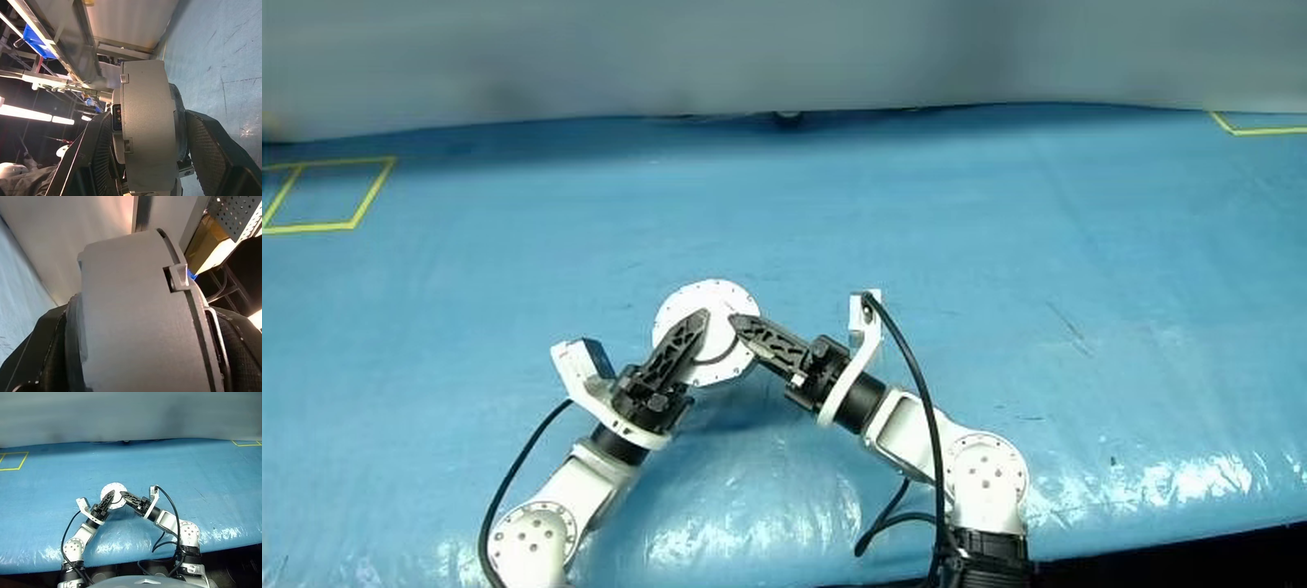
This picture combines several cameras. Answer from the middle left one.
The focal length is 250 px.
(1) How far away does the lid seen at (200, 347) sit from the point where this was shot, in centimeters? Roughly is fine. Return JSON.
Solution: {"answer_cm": 7}
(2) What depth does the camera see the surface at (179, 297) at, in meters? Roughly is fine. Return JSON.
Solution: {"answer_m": 0.07}
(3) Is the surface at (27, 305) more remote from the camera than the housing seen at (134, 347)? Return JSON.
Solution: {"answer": true}
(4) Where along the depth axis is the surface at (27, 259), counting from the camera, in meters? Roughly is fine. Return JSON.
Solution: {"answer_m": 0.72}
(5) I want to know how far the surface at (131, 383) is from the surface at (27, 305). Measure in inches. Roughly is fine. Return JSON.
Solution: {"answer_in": 18}
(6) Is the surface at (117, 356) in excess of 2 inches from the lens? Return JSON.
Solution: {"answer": true}
